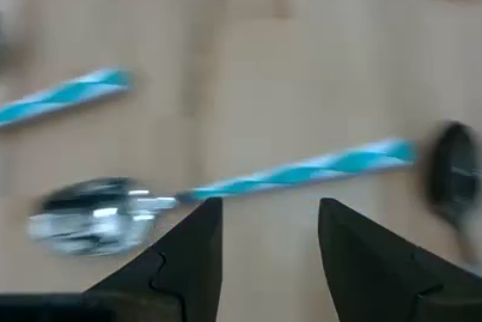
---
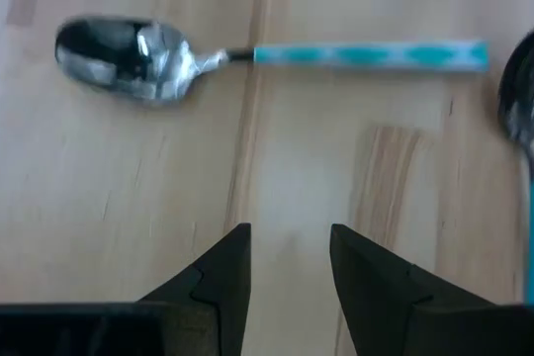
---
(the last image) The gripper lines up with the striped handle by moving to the right.
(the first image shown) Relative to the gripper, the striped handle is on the right.
